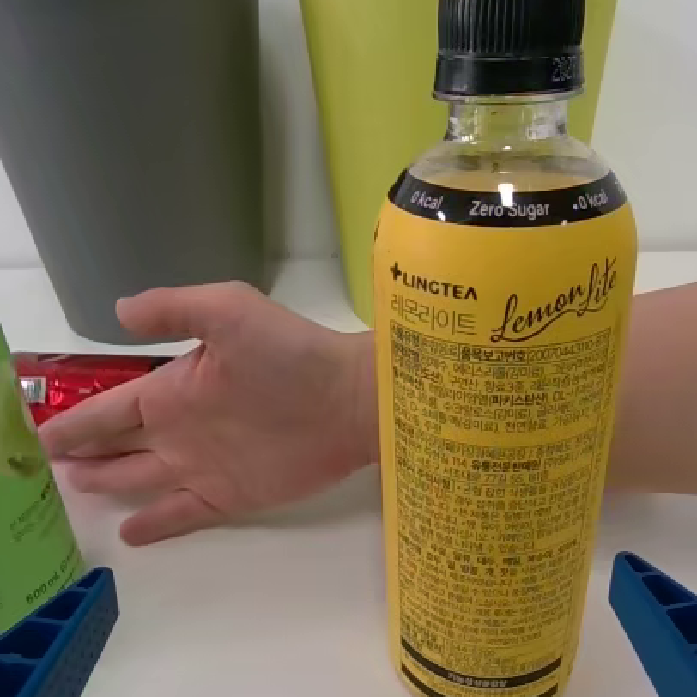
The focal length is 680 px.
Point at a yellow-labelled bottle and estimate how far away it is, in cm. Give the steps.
Location: (505, 400)
Edges: (376, 351), (622, 351)
Size in the image = 622 − 376 = 246 px
True size ≈ 5.8 cm
Depth = focal length × true size / size in the image = 680 × 5.8 / 246 = 16.0 cm
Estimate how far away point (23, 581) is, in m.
0.231
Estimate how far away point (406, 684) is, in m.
0.229
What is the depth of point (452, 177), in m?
0.141
